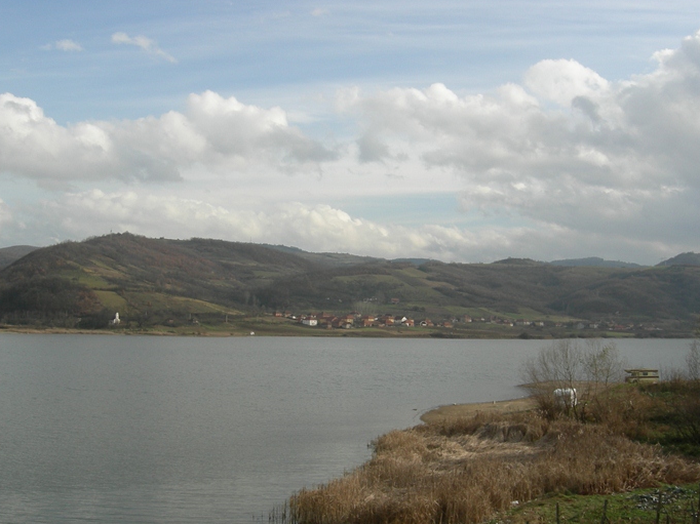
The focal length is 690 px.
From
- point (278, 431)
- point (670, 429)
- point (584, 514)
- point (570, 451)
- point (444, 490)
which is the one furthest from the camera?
point (278, 431)

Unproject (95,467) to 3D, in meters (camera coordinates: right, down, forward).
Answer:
(-9.69, 7.84, 26.05)

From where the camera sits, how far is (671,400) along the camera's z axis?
98.2 feet

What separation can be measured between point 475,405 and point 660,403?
17239 mm

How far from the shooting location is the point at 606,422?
27.2 meters

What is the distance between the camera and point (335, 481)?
21113mm

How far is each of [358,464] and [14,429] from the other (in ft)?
61.0

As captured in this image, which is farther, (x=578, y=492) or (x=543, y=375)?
(x=543, y=375)

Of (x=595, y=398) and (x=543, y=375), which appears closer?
(x=595, y=398)

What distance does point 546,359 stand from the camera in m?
40.2

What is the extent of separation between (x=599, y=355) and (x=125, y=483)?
2190 centimetres

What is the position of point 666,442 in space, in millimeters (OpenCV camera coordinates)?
(11147, 6378, 24687)

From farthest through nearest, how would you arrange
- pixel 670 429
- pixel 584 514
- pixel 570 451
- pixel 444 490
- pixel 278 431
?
pixel 278 431 → pixel 670 429 → pixel 570 451 → pixel 444 490 → pixel 584 514

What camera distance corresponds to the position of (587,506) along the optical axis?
15.8 m

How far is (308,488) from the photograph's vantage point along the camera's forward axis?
22.8 m

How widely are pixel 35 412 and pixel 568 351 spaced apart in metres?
30.2

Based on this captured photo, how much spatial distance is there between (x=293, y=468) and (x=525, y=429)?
9.59 m

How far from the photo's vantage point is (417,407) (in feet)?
154

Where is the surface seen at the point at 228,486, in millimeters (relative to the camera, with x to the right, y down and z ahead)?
(-4133, 7644, 23330)

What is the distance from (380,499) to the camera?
18.6 m

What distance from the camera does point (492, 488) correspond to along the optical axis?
18.0m

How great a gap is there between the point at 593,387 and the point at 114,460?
23678 mm

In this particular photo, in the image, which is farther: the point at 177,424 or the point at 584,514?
the point at 177,424
